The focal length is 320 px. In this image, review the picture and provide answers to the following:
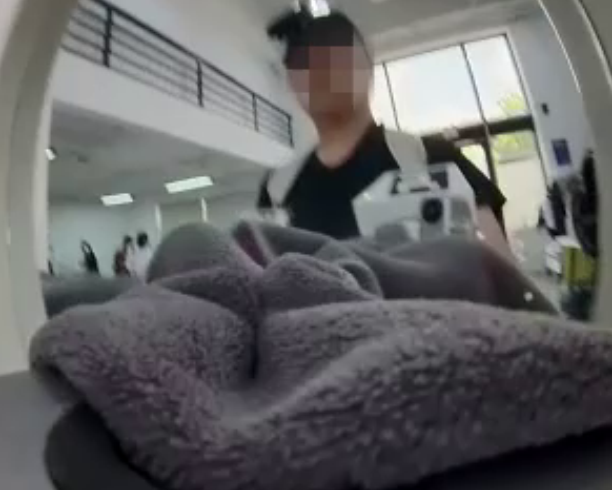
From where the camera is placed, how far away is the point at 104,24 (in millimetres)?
2091

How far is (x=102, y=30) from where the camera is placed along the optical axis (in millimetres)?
2088

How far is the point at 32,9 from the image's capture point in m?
0.195

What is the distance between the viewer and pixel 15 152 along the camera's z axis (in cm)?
24.7

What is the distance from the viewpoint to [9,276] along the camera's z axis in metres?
0.251

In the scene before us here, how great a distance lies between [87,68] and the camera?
2.011m

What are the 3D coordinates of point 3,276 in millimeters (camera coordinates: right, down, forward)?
(-304, 49, 245)

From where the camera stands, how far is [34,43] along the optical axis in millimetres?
218

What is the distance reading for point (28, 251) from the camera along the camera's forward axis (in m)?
0.272

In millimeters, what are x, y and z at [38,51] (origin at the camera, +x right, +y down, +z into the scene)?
(-285, -198, 227)

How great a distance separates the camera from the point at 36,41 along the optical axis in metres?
0.219
